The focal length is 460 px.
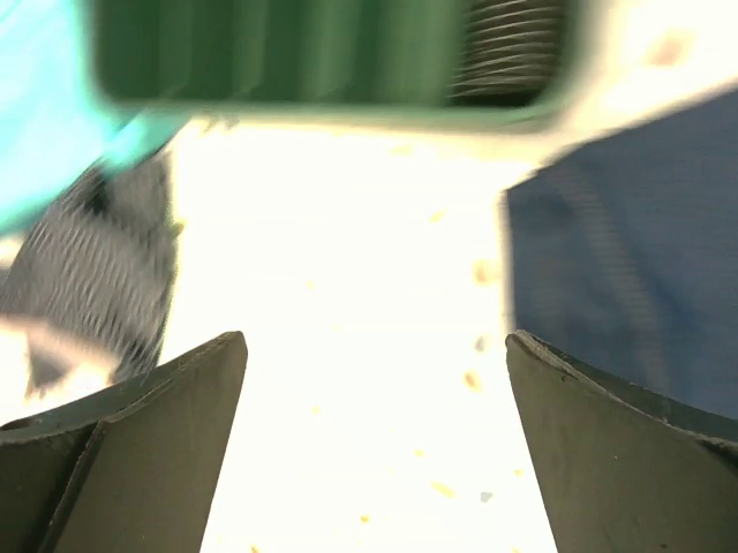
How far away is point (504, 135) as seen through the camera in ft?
0.89

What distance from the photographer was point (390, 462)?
32.9cm

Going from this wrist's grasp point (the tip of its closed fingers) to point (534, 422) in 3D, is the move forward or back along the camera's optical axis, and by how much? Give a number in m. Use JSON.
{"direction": "back", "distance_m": 0.027}

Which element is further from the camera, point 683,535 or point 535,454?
point 535,454

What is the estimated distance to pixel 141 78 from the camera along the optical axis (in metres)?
0.30

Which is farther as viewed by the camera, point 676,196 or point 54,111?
point 54,111

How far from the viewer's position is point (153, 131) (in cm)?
36.0

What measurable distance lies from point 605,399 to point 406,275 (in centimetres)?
22.5

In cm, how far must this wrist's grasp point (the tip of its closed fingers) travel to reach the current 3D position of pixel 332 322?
19.0

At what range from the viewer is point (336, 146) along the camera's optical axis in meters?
0.32

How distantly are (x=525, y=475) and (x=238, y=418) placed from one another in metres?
0.23

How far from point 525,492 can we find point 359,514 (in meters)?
0.13

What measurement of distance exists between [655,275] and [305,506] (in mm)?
305

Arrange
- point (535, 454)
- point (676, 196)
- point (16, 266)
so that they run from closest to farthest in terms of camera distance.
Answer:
point (535, 454)
point (676, 196)
point (16, 266)

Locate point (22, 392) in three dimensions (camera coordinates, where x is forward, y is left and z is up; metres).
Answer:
(0.521, 0.414, -0.126)

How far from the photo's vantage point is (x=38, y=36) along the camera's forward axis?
395 mm

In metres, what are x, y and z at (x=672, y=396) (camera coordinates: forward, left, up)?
(0.247, -0.162, -0.062)

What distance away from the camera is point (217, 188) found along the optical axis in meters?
0.37

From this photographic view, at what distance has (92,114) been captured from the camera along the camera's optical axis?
37.4 centimetres

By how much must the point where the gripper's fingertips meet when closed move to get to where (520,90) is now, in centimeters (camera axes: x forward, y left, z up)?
(7.6, -7.3, 11.5)

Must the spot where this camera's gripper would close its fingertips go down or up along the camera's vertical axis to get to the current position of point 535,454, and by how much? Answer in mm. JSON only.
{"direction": "down", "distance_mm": 28}

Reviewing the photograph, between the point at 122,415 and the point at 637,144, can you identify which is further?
the point at 637,144

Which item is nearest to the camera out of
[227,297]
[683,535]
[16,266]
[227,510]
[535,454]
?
[683,535]

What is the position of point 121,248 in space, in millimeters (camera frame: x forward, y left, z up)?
(396, 226, 31)

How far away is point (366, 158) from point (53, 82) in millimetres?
298

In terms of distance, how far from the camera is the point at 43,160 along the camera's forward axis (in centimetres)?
39.9

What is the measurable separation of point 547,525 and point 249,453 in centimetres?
23.9
